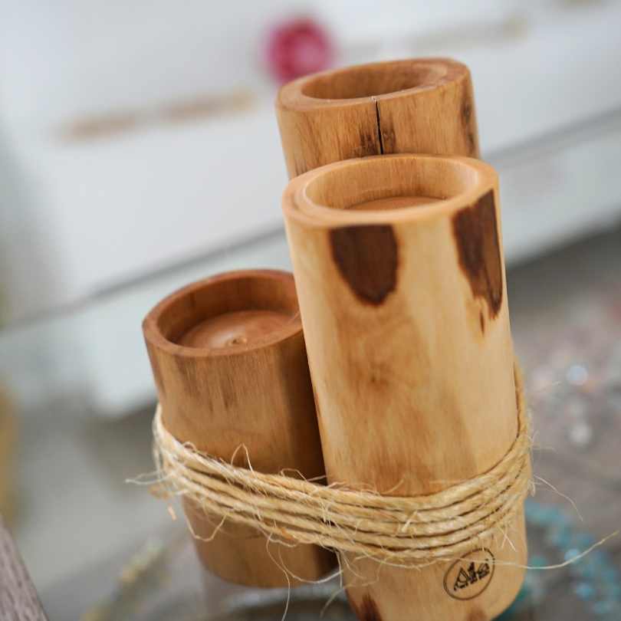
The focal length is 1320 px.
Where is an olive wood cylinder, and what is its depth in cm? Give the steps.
Position in the image: (239, 405)
Edge pixels: (218, 277), (269, 585)
Size in the image = √((269 − 218)² + (585 − 277)²) = 312 px
Real size ≈ 9.9 cm
Distance = focal length × real size / size in the image = 1320 × 9.9 / 312 = 41.9 cm
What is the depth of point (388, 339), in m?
0.364
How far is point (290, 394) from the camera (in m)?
0.411
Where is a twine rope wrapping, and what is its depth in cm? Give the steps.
Position in the image: (355, 507)
Edge pixels: (165, 486), (514, 514)
Size in the image = √((514 − 165)² + (514 − 486)²) = 350 px
Real size ≈ 10.5 cm
Distance = focal length × real size / size in the image = 1320 × 10.5 / 350 = 39.6 cm
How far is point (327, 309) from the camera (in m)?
0.366
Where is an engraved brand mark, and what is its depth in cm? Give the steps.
Position in the image: (470, 575)
Edge pixels: (448, 594), (491, 553)
Size in the image = √((491 − 448)² + (594 − 553)²) = 59 px
Real size ≈ 1.8 cm
Distance = focal length × real size / size in the image = 1320 × 1.8 / 59 = 40.3 cm
